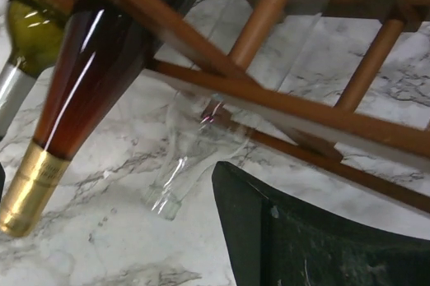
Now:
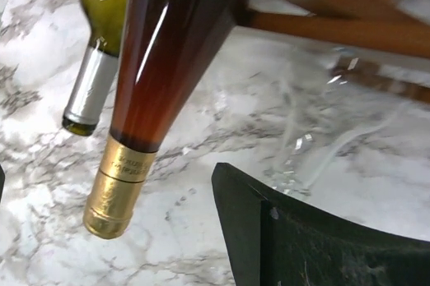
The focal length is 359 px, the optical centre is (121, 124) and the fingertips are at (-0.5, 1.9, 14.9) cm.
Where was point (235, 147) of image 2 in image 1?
[150, 168]
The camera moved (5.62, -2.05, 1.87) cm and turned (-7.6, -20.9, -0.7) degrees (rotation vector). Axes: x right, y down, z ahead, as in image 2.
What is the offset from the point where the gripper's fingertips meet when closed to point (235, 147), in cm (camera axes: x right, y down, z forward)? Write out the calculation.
Match in image 1: (150, 168)
Lens distortion: small
With the camera's turn undone = (150, 168) rotated by (7.6, 20.9, 0.7) degrees = (291, 123)
Shift in x = 291 − 235 = 56 px
Pixels from centre = 291 − 121 = 170 px
Depth = (focal length × move right − pixels from centre × move ahead) / shift = (359 × 5.62 − 170 × 1.87) / 56 = (2017.58 − 317.9) / 56 = 1699.68 / 56 = 30.4 cm
Right of the camera = (x − centre x) × depth / focal length = (235 − 121) × 30.4 / 359 = 9.7 cm
Down from the camera = (y − centre y) × depth / focal length = (147 − 124) × 30.4 / 359 = 1.9 cm
From the fingertips = (right, down, depth) − fingertips = (9.7, 1.9, 30.4) − (-0.5, 1.9, 14.9) = (10.2, 0.0, 15.5) cm
Would closing now pinch that exact spot? no
